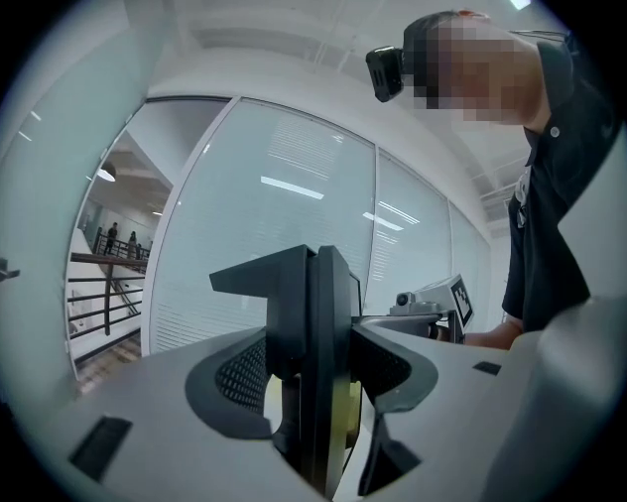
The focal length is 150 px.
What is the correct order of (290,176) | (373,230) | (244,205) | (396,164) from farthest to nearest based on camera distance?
(396,164) → (373,230) → (290,176) → (244,205)

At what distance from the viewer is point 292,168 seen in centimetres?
78.9

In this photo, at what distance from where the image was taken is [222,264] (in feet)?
2.03

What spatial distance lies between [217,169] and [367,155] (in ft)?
3.35

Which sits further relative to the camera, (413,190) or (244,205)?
(413,190)

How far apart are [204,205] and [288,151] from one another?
56.1cm

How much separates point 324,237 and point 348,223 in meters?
0.18

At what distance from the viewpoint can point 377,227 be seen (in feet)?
2.99

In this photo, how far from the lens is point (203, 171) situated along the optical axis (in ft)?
2.05

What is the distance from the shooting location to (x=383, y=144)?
1.06 metres

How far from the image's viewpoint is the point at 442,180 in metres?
1.34

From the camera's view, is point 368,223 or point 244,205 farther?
point 368,223

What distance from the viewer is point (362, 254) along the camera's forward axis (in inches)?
33.54

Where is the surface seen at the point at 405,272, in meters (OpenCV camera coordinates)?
(0.641, 0.148, 0.948)

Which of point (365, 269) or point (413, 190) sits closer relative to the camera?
point (365, 269)

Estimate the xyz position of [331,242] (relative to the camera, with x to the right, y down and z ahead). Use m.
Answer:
(0.099, -0.046, 0.806)

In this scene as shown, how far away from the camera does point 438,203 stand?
1240 mm

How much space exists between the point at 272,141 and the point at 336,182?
1.533 feet

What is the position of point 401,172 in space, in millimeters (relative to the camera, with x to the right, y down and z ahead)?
(755, -682, 1101)

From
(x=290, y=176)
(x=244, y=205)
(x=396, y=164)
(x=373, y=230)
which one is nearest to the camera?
(x=244, y=205)

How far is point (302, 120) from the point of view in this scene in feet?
2.83

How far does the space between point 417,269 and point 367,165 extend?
2.809ft

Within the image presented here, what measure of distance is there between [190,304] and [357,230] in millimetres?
952
